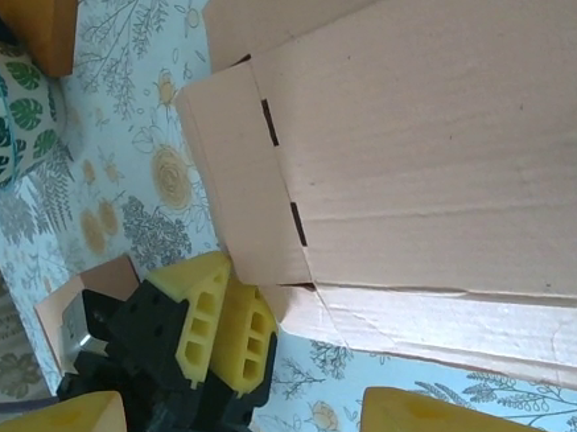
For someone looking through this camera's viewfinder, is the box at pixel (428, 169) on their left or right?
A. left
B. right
B
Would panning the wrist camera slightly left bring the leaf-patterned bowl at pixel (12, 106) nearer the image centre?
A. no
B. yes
B
